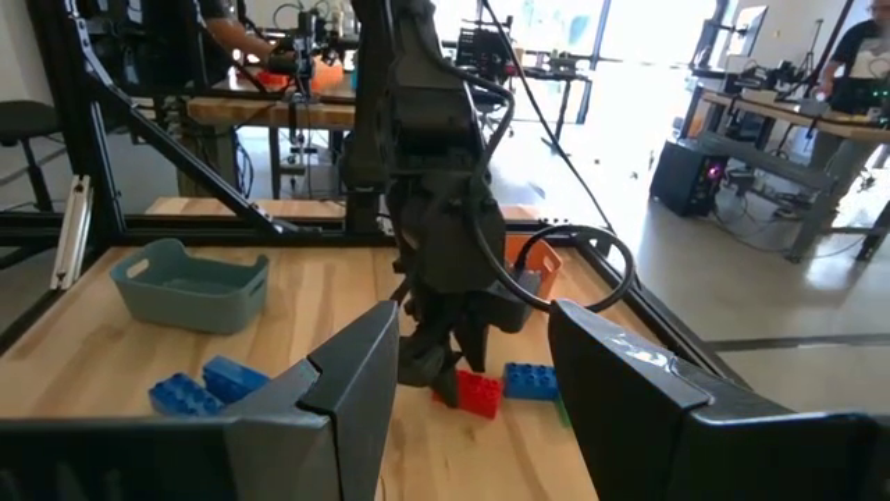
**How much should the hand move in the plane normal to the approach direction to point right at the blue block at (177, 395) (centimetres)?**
left: 24.2cm; down: 20.2cm

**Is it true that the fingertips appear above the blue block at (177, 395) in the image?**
yes

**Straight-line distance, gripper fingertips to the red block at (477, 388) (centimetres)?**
34.8cm

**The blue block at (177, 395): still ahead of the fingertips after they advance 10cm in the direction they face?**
yes

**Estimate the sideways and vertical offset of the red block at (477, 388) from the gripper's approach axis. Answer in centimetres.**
right: 2.2cm; down: 22.5cm

